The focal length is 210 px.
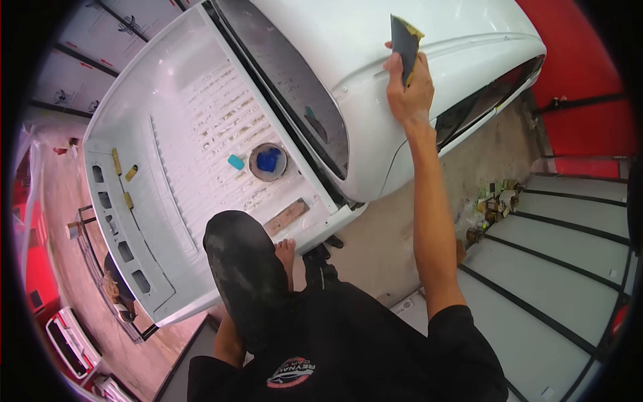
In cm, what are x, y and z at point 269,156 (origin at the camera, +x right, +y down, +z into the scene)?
(-32.4, -27.4, 110.7)

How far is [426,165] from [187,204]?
1.42 metres

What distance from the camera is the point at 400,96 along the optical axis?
250 millimetres

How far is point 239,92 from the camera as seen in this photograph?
1.15 m

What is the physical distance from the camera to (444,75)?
31.7 cm

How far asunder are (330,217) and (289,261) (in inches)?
8.85

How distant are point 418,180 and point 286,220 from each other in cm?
73.2

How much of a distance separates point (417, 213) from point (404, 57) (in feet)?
0.82

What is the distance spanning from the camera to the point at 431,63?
299mm

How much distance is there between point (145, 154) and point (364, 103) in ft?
5.42

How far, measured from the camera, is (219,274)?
302 millimetres

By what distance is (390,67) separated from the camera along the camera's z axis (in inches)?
9.37

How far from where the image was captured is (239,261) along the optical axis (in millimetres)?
303

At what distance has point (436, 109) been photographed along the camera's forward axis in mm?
352

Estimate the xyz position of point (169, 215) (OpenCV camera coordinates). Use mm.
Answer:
(-1129, 77, 1159)

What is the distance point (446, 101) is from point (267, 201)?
3.536 ft

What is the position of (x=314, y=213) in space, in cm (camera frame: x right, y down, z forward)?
(-5.8, 4.0, 95.0)

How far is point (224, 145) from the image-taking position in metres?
1.17
